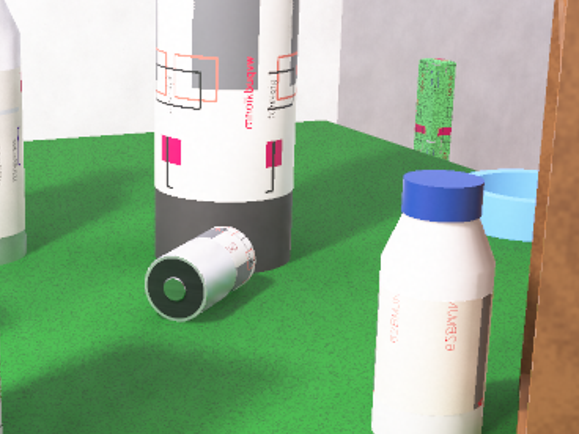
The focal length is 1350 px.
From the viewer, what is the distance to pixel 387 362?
1.670 ft

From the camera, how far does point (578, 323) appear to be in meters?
0.266

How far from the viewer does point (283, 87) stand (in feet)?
2.345

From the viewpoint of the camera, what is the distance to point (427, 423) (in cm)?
50.5

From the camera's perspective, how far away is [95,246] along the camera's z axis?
0.769 meters

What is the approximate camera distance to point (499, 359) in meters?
0.610

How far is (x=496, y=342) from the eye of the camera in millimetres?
633

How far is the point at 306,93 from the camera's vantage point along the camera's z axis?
1168 millimetres
